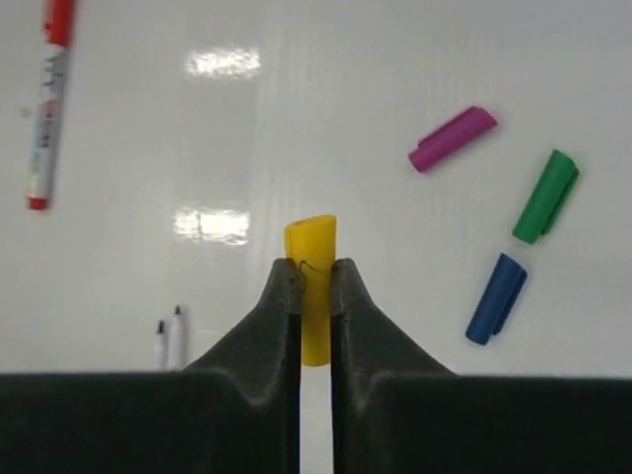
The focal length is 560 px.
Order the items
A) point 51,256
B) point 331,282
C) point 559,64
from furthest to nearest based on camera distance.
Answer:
point 51,256
point 559,64
point 331,282

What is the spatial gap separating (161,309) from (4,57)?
19.8 centimetres

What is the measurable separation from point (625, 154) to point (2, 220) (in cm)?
35.6

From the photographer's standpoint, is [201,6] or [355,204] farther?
[201,6]

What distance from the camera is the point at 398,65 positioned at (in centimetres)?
26.9

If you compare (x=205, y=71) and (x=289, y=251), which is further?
(x=205, y=71)

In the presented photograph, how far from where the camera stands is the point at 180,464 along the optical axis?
32mm

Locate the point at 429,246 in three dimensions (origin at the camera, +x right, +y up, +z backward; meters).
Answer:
(0.054, -0.005, -0.265)

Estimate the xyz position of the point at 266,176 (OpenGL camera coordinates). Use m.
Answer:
(-0.026, 0.032, -0.293)

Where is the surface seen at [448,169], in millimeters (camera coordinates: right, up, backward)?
(63, 32, -261)

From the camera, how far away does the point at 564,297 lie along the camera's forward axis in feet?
0.804

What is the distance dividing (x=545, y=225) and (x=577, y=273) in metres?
0.025

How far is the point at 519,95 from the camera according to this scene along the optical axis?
25.0 centimetres

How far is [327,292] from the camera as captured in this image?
12.5 centimetres

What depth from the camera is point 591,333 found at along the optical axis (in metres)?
0.242

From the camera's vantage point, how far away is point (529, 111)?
0.249 m

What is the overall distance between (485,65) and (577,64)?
40 millimetres

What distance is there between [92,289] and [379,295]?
6.79 inches

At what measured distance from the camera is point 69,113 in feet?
1.101

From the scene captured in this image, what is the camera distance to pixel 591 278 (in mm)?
241

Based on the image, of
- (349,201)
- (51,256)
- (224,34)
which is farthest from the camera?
(51,256)

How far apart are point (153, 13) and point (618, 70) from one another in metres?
0.247

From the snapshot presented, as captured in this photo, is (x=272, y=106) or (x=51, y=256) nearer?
(x=272, y=106)
